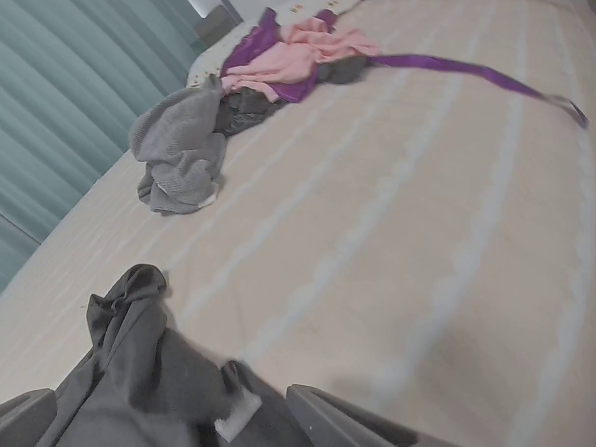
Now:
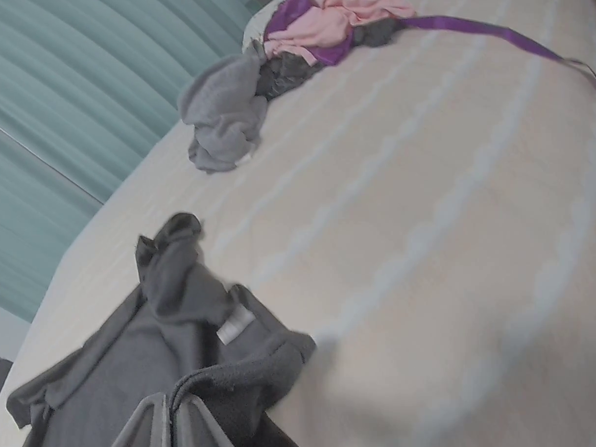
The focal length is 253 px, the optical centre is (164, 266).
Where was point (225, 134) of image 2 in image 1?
[187, 172]
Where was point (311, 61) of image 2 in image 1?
[273, 97]
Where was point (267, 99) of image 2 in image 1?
[225, 136]
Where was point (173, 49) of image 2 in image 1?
[118, 85]
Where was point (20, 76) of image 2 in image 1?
out of view
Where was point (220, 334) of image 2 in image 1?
[220, 427]
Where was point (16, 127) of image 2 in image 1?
out of view
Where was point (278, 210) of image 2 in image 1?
[266, 263]
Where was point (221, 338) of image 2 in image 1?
[222, 434]
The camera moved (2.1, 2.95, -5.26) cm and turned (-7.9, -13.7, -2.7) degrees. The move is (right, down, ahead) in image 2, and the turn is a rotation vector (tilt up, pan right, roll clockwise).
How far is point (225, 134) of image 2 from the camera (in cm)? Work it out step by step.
Same point in image 1: (187, 172)
Lens distortion: too large to triangulate
Estimated depth ≈ 31.9 cm
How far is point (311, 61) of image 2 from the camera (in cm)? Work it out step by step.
Same point in image 1: (273, 97)
Lens distortion: too large to triangulate
Estimated depth ≈ 31.1 cm
